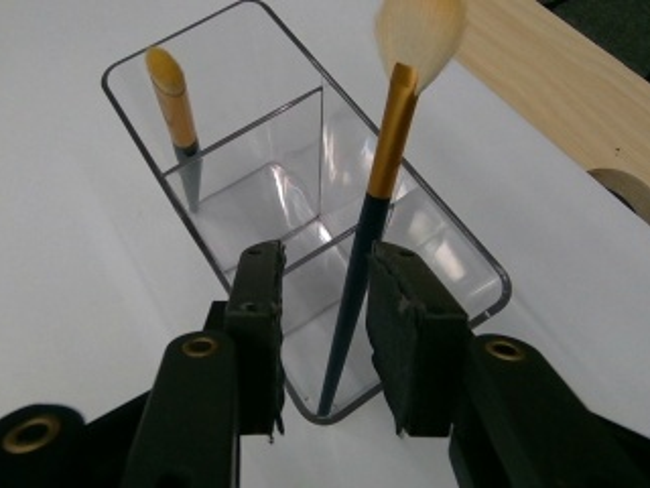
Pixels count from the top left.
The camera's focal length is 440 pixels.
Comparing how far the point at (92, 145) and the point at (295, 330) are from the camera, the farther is the point at (92, 145).
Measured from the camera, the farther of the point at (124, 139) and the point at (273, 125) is the point at (124, 139).
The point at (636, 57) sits 51.0 inches from the camera.
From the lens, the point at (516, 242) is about 9.1 inches away.
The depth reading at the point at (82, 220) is 9.0 inches.
